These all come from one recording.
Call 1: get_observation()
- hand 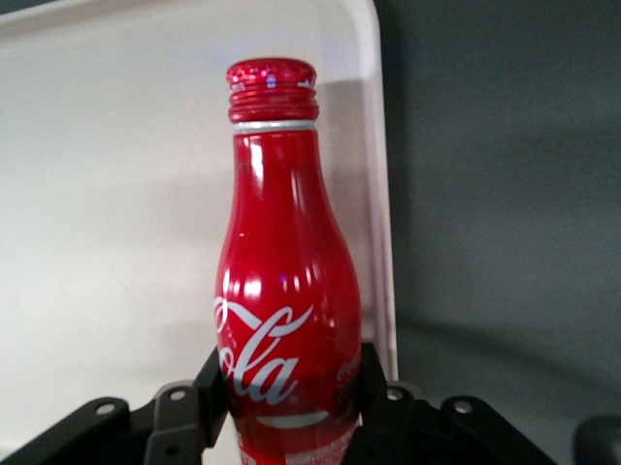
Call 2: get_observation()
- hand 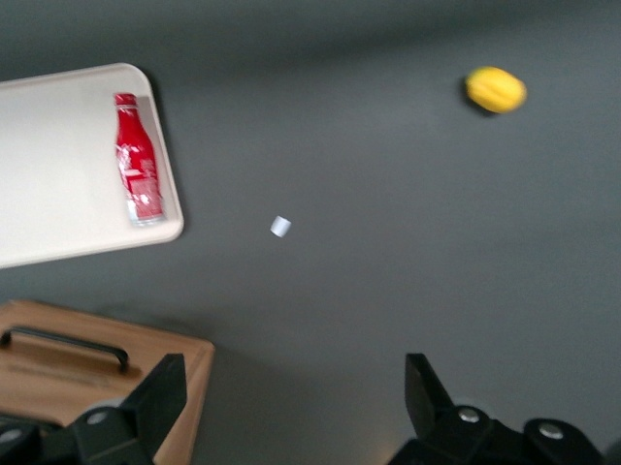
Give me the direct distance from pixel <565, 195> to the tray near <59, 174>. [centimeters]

Best guess: 80.5 centimetres.

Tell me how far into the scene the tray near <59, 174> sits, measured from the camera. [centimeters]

About 57.5 centimetres.

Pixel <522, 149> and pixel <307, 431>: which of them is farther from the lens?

Pixel <307, 431>, it's more distant.

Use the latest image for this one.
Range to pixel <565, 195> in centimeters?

Its depth is about 60.4 centimetres.

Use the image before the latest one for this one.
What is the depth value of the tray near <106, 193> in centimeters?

The depth is 19.1 centimetres.

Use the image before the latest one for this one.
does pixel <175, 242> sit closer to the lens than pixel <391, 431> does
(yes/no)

No.

